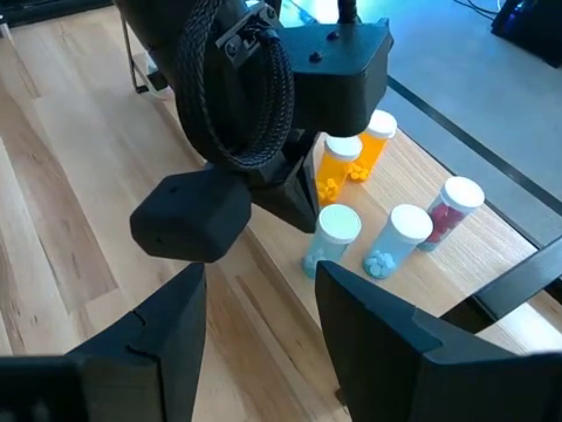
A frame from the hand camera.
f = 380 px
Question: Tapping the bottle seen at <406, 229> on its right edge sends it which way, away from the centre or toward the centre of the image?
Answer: Toward the centre.

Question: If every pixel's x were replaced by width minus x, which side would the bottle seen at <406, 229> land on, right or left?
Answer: Left.

